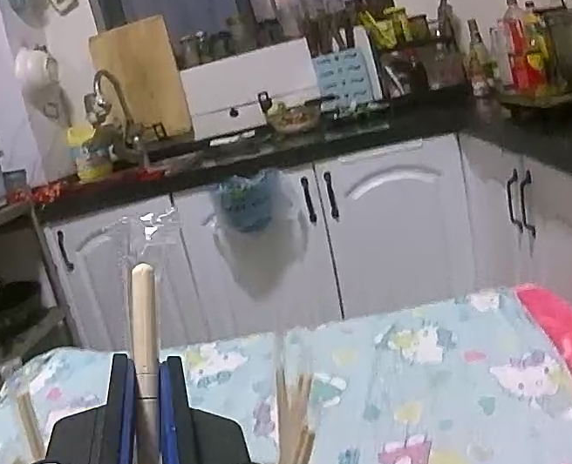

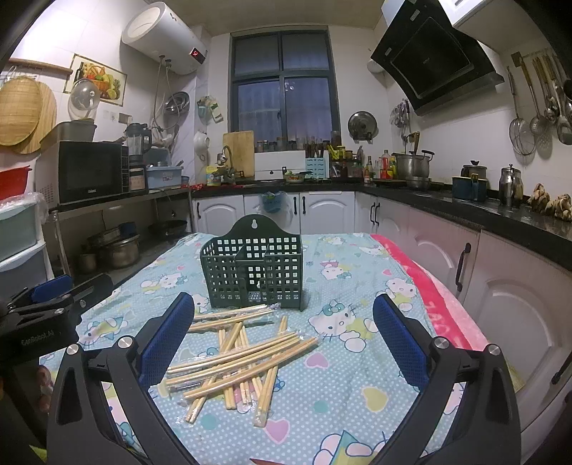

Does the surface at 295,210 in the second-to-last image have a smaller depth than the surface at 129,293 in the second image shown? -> No.
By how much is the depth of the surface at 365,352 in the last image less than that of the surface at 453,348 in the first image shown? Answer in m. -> 0.35 m.
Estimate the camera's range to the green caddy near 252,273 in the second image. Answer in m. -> 0.38 m.
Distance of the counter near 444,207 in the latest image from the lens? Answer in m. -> 0.48 m.
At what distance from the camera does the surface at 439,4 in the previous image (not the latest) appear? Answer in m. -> 1.77 m.
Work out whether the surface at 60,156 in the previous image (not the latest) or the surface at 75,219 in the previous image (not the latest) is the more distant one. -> The surface at 60,156 in the previous image (not the latest).
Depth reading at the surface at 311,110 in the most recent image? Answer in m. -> 2.01 m.
